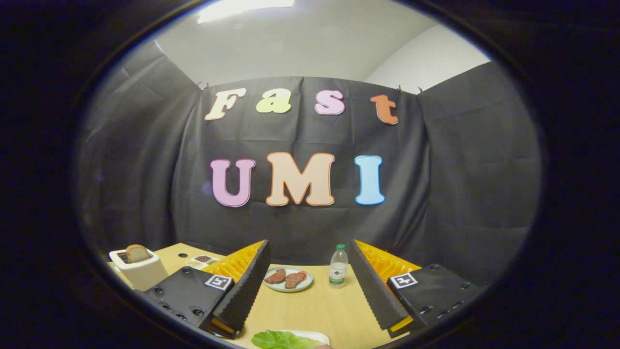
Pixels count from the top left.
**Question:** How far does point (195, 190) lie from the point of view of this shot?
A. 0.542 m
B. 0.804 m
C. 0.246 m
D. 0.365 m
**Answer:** B. 0.804 m

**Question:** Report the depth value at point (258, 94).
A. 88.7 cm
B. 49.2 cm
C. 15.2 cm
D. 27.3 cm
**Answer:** A. 88.7 cm

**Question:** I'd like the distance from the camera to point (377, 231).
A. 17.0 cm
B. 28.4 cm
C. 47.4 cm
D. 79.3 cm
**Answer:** D. 79.3 cm

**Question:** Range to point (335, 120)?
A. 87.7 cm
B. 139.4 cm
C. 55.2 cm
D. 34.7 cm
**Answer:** A. 87.7 cm

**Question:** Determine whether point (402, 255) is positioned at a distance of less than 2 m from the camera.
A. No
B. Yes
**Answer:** B. Yes

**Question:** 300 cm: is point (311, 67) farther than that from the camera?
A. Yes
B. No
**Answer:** B. No

